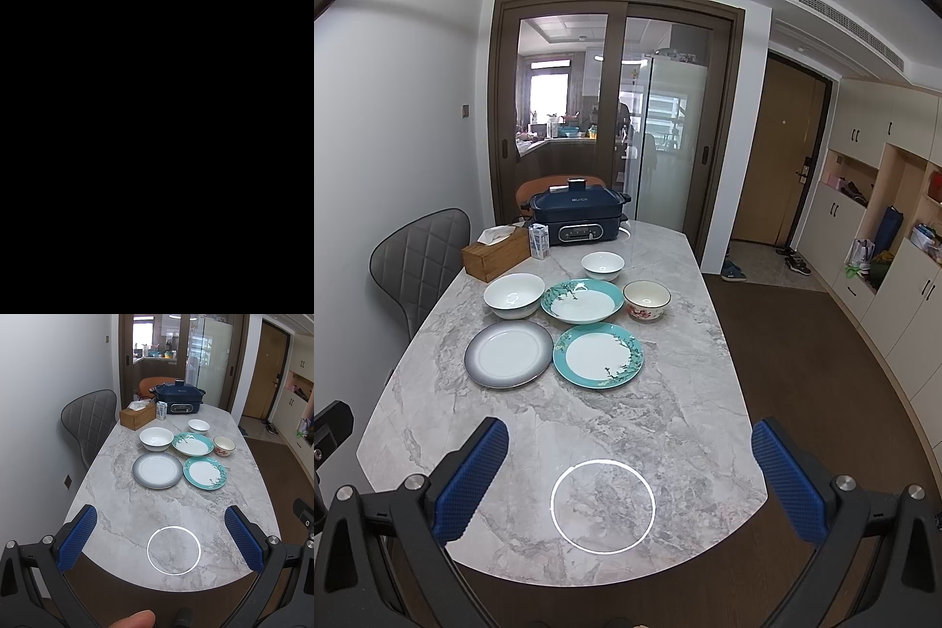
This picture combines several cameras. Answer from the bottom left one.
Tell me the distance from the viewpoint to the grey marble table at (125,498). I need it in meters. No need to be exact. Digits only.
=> 0.53
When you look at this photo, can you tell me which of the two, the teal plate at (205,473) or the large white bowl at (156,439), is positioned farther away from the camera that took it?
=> large white bowl
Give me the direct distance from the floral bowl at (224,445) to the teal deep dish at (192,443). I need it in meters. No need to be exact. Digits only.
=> 0.17
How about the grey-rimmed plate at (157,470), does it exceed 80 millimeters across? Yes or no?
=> Yes
